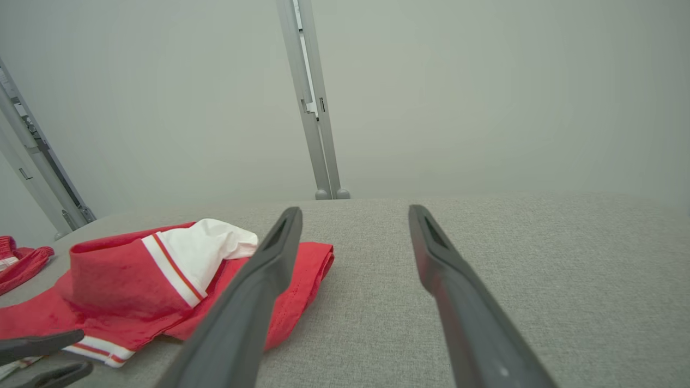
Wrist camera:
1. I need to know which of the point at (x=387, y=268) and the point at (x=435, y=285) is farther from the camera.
the point at (x=387, y=268)
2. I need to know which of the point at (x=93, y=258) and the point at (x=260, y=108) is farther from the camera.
the point at (x=260, y=108)
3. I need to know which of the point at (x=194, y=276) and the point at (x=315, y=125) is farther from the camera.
the point at (x=315, y=125)
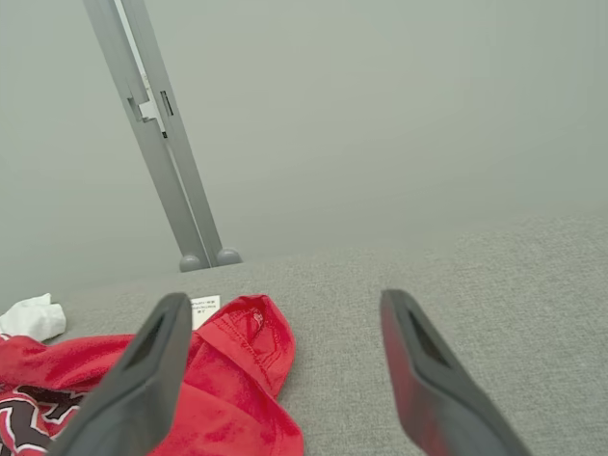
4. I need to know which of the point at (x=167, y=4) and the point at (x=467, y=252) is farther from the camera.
the point at (x=167, y=4)
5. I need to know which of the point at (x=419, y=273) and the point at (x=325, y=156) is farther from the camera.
the point at (x=325, y=156)
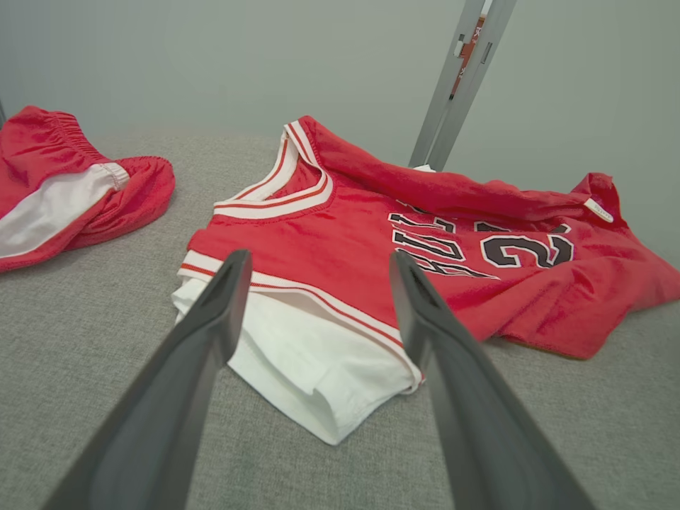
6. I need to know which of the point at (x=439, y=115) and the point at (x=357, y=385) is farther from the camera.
the point at (x=439, y=115)
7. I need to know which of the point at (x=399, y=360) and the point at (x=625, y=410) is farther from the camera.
the point at (x=625, y=410)
